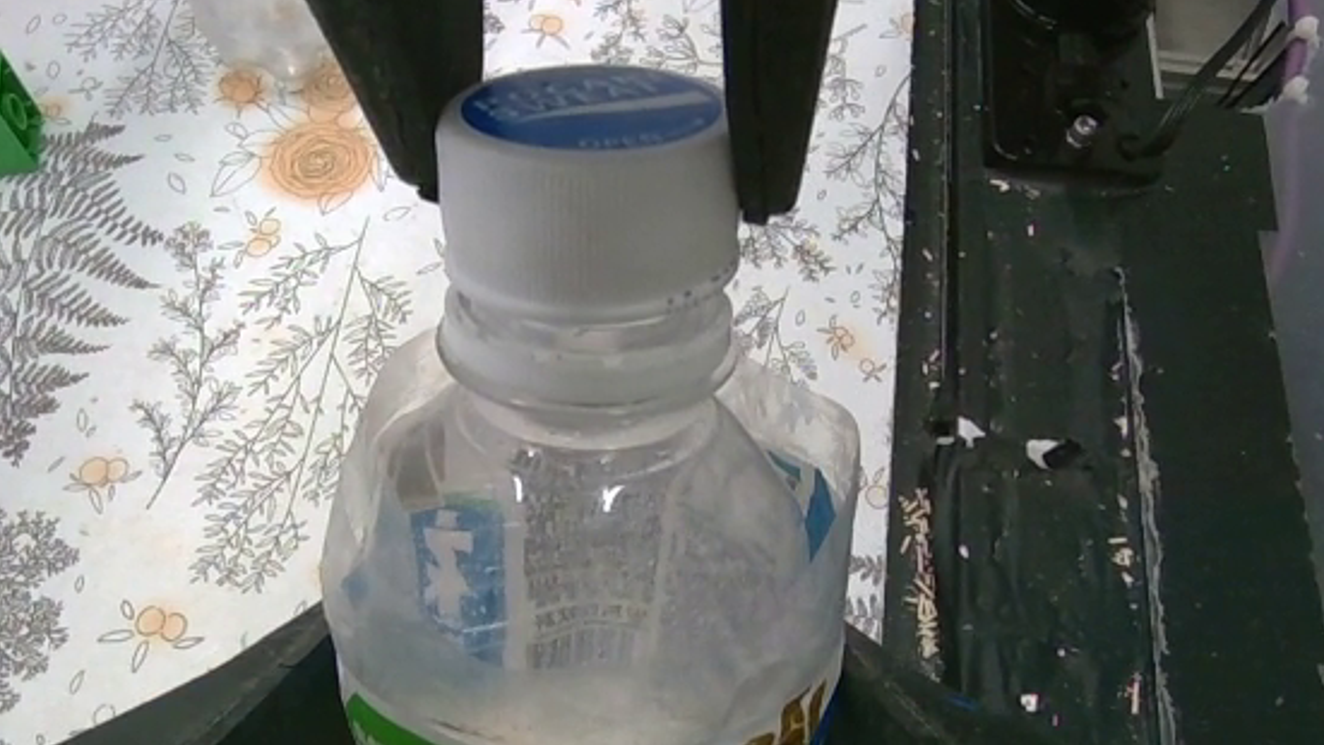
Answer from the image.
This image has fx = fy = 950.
Tell me whether the bottle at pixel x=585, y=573 needs to go down or up in the image to reach the cap at pixel x=585, y=176.
A. up
B. down
A
Is the cap at pixel x=585, y=176 too wide relative to a 0.5 in gripper opening?
A. Yes
B. No
A
